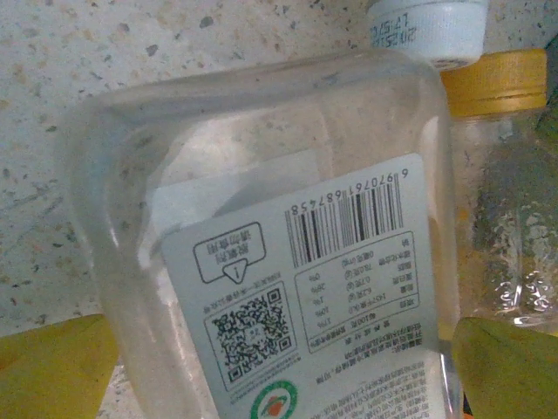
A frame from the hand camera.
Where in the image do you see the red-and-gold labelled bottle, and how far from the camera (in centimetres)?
Not in frame.
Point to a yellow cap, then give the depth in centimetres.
x=497, y=83, 10.1 cm
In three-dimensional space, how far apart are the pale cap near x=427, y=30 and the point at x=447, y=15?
0.5 cm.
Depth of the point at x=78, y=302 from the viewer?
10.4 cm.
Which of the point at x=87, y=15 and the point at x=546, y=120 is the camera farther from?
The point at x=546, y=120.
